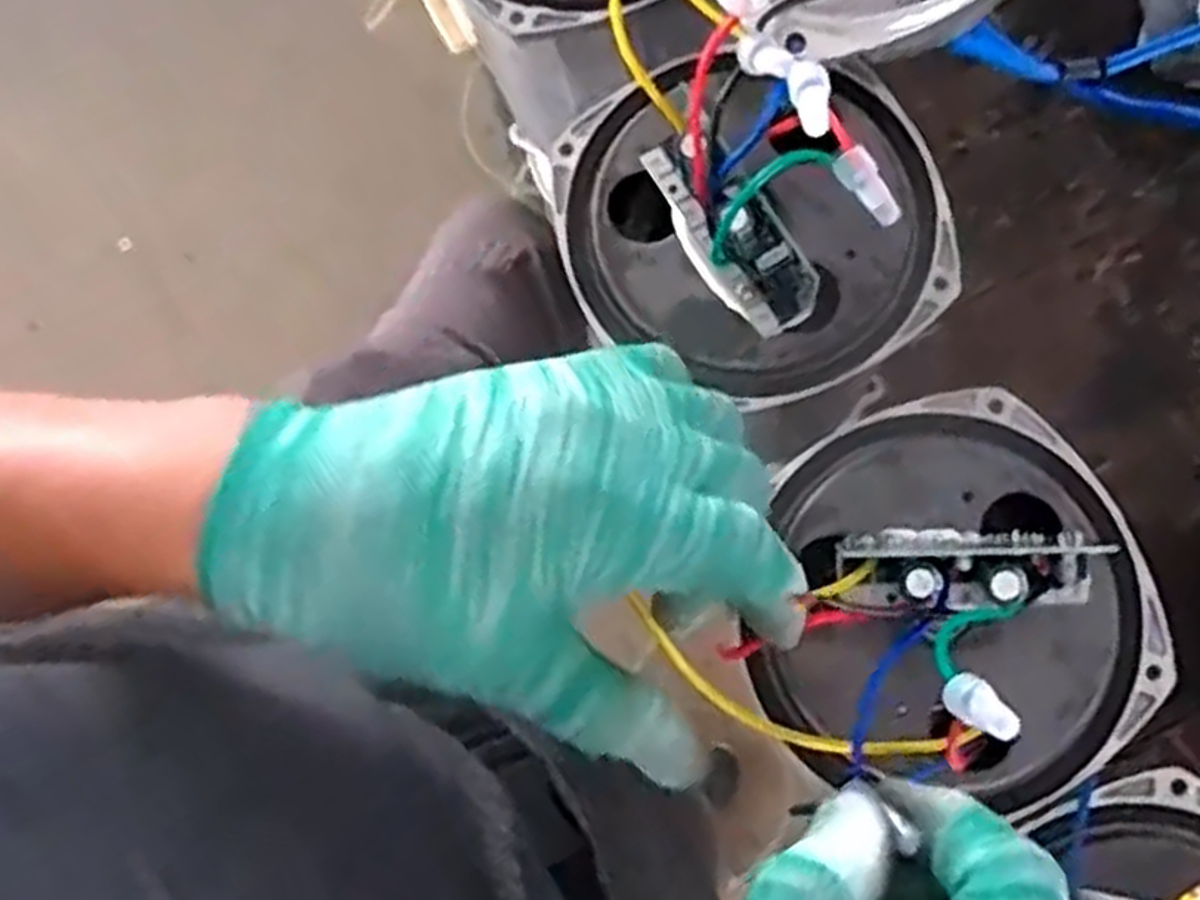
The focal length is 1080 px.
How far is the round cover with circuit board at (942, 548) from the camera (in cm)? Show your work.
Opposite edges: (1002, 390), (1002, 815)
True span ≈ 13.4 cm
Span in the image = 815 - 390 = 425 px
Distance = focal length · true span / span in the image = 1080 · 13.4 / 425 = 34.1 cm
